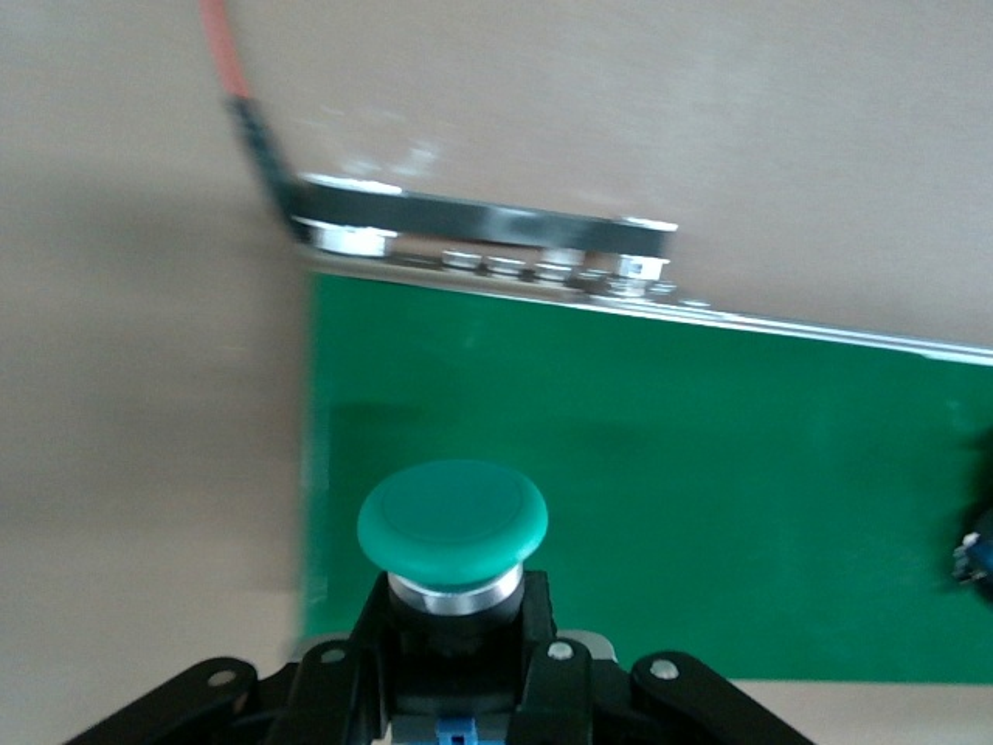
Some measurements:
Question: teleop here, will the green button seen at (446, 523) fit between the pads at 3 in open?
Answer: yes

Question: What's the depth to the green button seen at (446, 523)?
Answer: about 0.125 m

